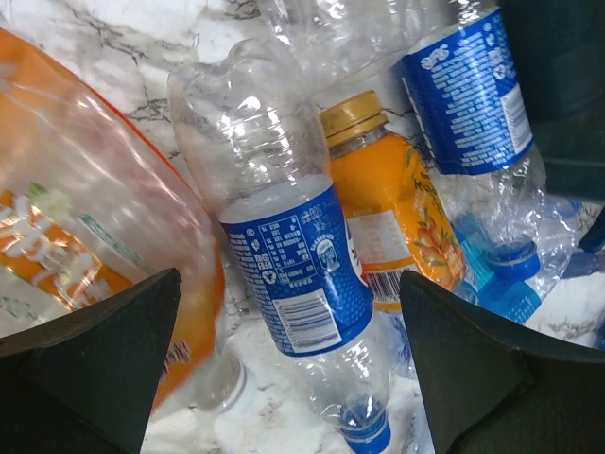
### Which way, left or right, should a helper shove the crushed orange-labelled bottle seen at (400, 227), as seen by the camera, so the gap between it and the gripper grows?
right

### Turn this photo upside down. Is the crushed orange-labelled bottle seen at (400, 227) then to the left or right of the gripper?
left

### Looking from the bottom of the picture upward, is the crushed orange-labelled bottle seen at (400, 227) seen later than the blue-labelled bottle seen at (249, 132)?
no

